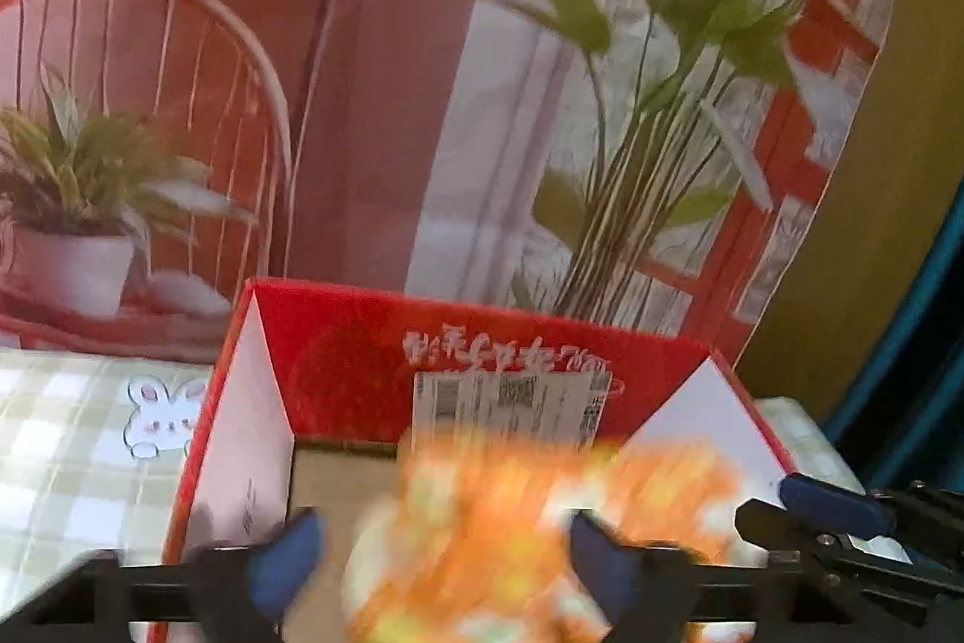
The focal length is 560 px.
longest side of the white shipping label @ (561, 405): 0.13m
